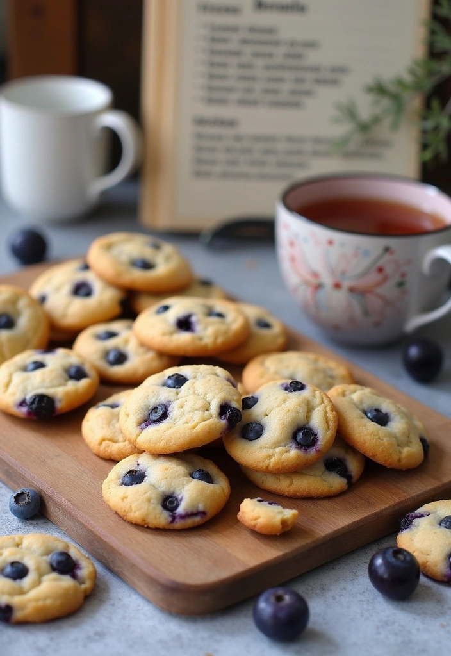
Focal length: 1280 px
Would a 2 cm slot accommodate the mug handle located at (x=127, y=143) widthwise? no
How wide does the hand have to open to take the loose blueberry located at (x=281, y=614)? approximately 2.2 cm
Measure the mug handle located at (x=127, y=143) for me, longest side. approximately 6.1 cm
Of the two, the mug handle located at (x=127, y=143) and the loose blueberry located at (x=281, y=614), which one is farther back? the mug handle
